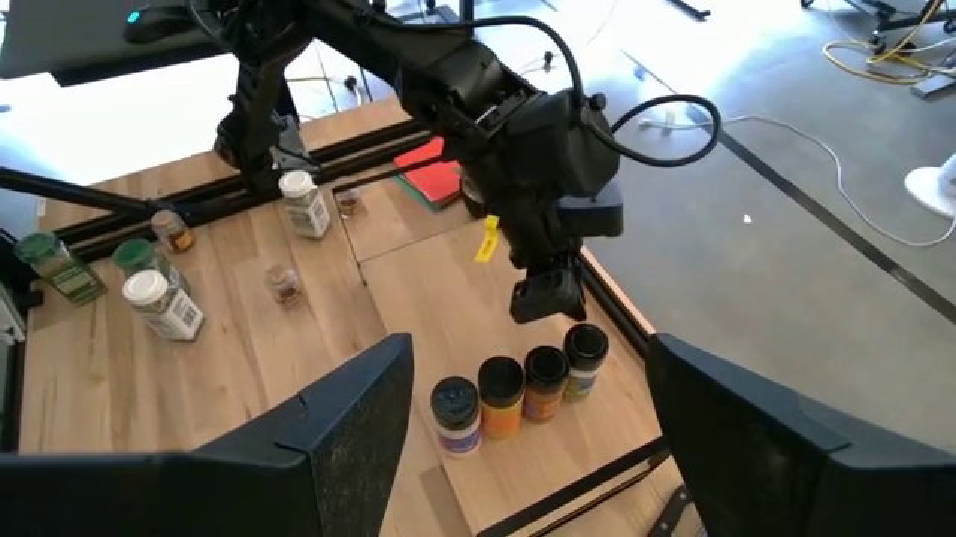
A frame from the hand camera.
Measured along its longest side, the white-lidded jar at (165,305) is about 11.1 cm.
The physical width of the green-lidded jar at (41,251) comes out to 4.8 cm.
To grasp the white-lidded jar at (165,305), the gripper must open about 5.1 cm.
